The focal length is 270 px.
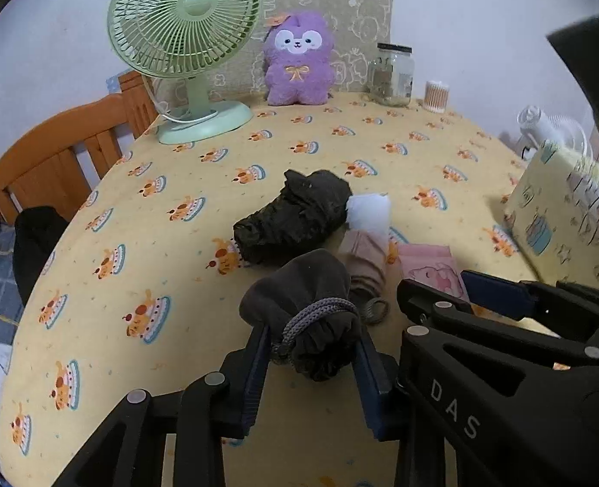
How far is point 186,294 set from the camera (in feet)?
0.544

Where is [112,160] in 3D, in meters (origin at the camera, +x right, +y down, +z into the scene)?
(-0.498, -0.230, 0.554)

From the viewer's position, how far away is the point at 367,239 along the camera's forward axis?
166 millimetres

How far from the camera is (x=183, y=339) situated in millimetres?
142

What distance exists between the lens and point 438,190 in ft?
0.809

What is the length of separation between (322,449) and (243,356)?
64 millimetres

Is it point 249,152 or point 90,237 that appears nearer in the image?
point 90,237

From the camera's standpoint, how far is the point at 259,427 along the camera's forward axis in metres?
0.106

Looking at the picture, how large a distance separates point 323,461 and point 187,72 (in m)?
0.417

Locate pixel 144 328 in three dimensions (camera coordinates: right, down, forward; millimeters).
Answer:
(-103, 54, 146)

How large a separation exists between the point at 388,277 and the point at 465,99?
2.346ft

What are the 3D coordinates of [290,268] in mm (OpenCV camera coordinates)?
(-4, 12, 131)

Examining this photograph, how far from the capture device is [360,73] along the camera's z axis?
52.7 centimetres

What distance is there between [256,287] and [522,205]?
229 millimetres

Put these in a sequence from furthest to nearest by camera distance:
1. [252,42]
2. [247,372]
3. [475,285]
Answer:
[252,42], [475,285], [247,372]

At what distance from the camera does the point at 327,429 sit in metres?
0.104

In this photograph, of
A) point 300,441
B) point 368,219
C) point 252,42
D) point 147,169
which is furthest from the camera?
point 252,42

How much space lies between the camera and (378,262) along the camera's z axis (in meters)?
0.157

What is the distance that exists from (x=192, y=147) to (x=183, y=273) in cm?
24.6

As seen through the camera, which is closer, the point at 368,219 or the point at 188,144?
the point at 368,219

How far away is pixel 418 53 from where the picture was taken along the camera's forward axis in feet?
1.587

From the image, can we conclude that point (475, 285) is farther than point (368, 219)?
No

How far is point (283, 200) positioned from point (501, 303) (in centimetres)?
15.0
